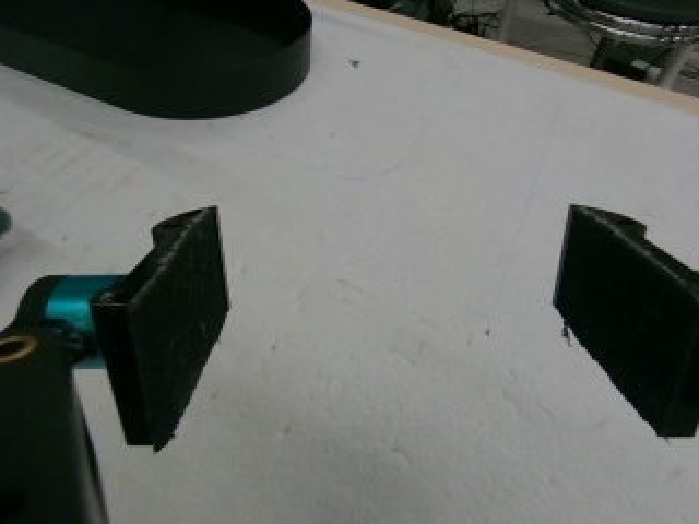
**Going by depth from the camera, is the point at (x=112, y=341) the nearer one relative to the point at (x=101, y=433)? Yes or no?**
yes

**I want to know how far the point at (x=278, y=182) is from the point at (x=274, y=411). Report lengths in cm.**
12.4

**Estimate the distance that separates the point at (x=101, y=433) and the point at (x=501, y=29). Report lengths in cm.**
185.4

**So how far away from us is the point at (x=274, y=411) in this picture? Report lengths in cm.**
16.5

